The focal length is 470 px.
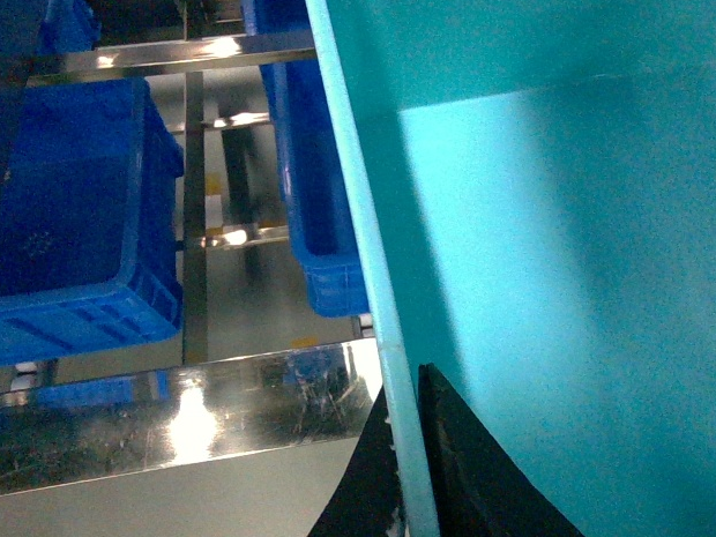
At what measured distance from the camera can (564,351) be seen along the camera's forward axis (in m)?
0.166

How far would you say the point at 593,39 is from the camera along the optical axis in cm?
18.1

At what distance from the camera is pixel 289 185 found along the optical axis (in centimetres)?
52.0

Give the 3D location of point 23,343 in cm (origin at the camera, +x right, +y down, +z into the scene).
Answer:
(-36.7, 8.3, 52.2)

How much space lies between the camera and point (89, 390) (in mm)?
182

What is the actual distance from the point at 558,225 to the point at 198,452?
0.164m

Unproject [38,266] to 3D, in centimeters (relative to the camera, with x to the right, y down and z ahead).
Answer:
(-43.7, -0.3, 65.2)

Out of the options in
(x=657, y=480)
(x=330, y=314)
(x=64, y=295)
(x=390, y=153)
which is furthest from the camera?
(x=330, y=314)

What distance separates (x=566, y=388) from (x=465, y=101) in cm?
12.3

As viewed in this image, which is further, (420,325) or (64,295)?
(64,295)

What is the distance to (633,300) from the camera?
0.568 feet

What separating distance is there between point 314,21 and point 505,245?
115 mm

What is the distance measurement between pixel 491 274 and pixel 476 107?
0.074 metres

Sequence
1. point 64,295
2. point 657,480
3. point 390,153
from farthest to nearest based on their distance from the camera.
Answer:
point 64,295 → point 390,153 → point 657,480

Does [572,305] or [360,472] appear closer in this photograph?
[360,472]

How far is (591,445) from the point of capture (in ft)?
0.511

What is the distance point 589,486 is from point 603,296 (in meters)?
0.068

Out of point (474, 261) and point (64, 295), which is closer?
point (474, 261)

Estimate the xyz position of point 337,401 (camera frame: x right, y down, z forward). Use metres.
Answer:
(-0.008, 0.051, 0.180)

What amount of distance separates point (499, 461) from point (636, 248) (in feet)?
0.474

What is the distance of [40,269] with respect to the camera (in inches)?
25.59

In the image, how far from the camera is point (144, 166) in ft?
1.789

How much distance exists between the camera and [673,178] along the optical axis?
7.43 inches
